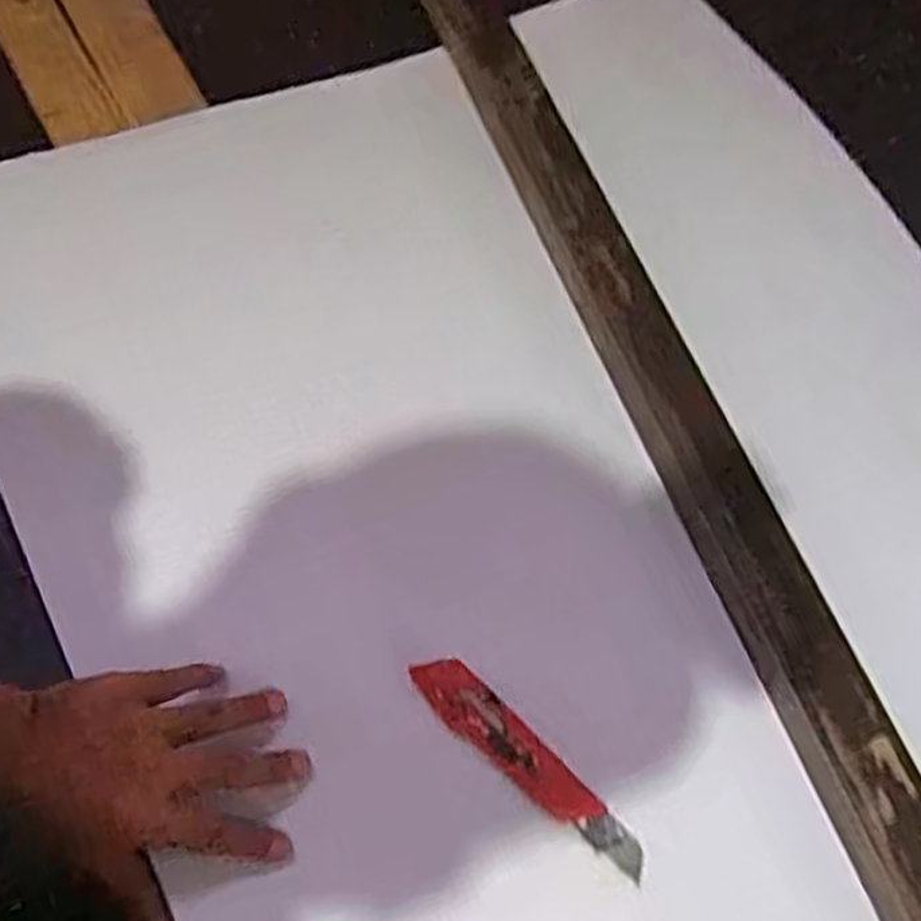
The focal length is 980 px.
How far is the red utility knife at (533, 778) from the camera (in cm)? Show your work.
Edge pixels: (420, 663), (641, 879)
Actual size across the view ≈ 18.5 cm
Size in pixels = sqrt((641 - 420)^2 + (879 - 663)^2) = 309 px
Depth = focal length * actual size / size in pixels = 980 * 18.5 / 309 = 58.7 cm
